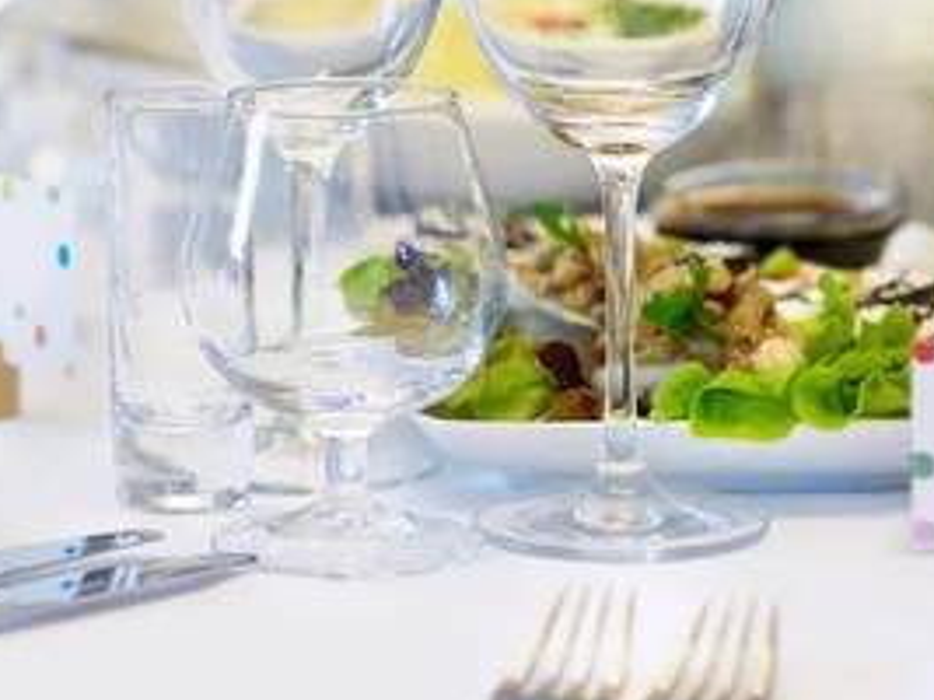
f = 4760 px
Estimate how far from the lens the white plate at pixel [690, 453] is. 1.199 metres
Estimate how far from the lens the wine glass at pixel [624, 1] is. 1.152 metres
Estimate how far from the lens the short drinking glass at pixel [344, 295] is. 1.126 metres
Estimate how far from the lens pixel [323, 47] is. 1.216 metres
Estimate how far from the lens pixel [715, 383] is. 1.196 metres
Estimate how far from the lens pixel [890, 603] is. 1.122 metres
